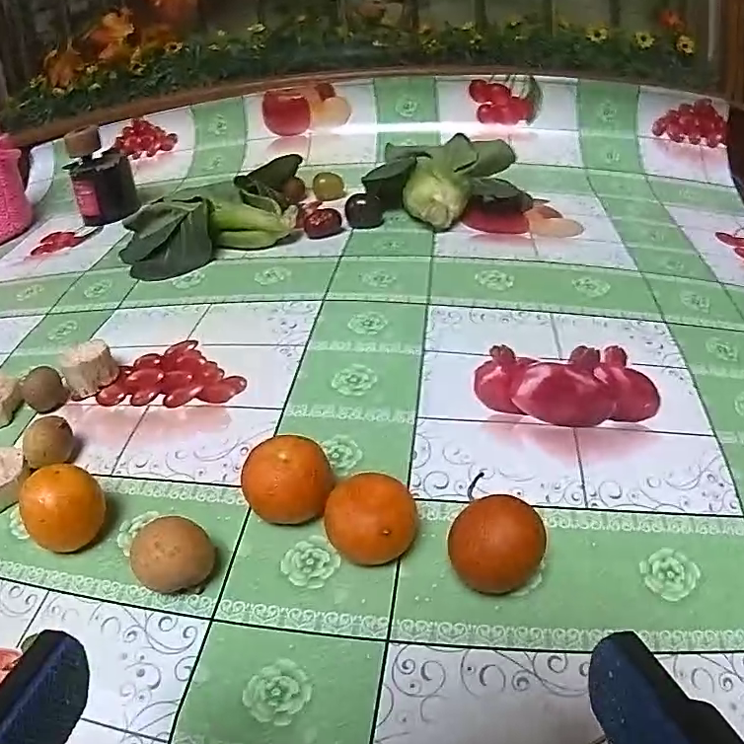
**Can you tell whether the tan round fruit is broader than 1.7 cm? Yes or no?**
yes

